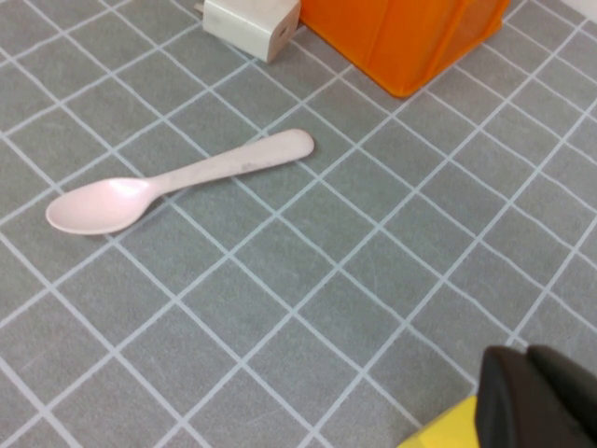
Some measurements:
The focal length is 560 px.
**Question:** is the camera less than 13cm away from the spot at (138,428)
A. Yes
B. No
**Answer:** B

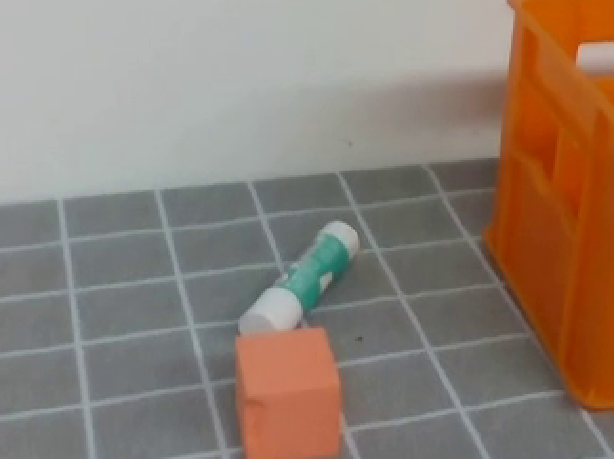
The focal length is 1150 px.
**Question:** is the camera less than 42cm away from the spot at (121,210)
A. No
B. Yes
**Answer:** A

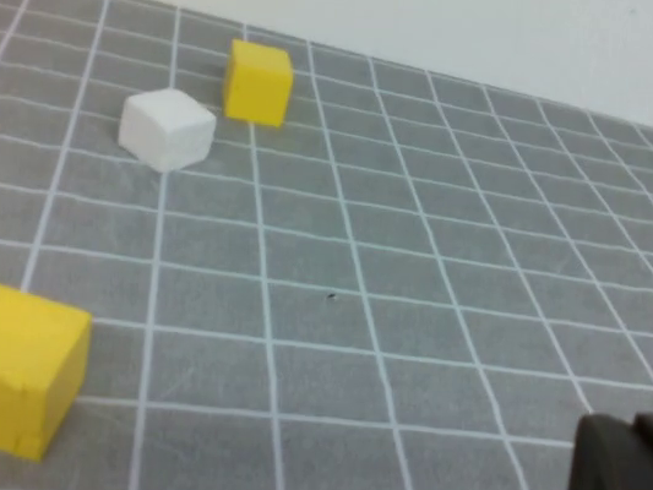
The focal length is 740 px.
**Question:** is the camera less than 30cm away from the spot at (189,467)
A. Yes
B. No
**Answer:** A

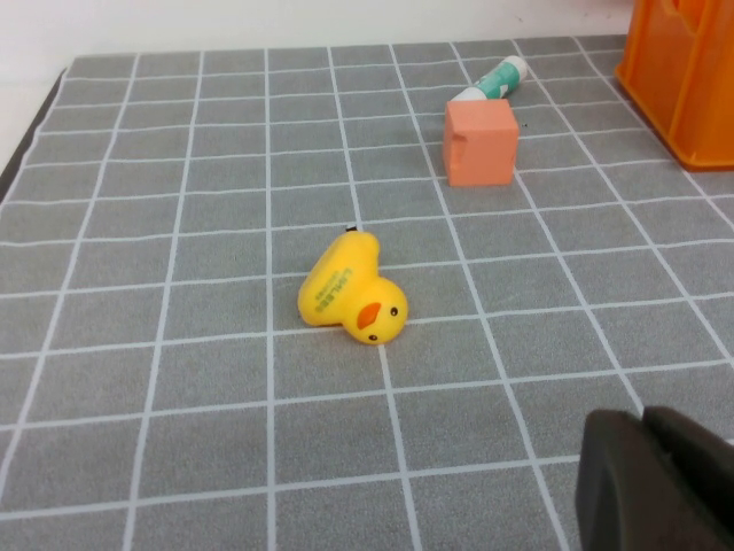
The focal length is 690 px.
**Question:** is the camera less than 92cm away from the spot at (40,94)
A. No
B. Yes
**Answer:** B

